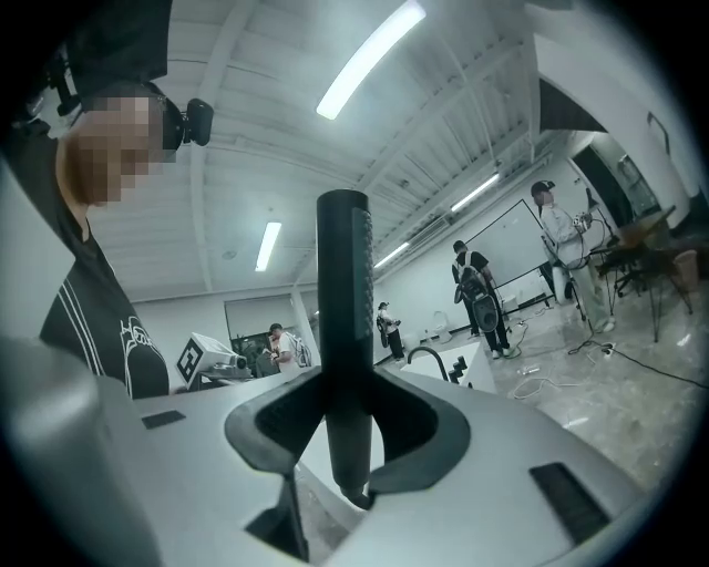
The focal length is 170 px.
**Compared with the spot at (275, 291), is the spot at (237, 227) farther from the camera? Return a boolean.**
false

**Which is further off, the spot at (404, 318) or the spot at (203, 313)? Use a full sentence.**
Looking at the spot at (404, 318) and the spot at (203, 313), the one further back is the spot at (404, 318).

**If you stretched a string from the spot at (275, 291) straight to the spot at (449, 341), how long would it be? Use a full sentence.**
The actual distance between the spot at (275, 291) and the spot at (449, 341) is close to 4.34 m.

**Nearer to camera: the spot at (410, 269), or the spot at (449, 341)? Use a full sentence.**
Between the spot at (449, 341) and the spot at (410, 269), the nearer to the camera turns out to be the spot at (449, 341).

**How far is the spot at (347, 216) from me, looking through this camera? Use a full sentence.**
The depth of the spot at (347, 216) is 0.07 m.

**What is the true 3D distance from the spot at (237, 227) to the spot at (203, 313)? Use a full sentence.**
The distance of the spot at (237, 227) from the spot at (203, 313) is about 1.98 m.

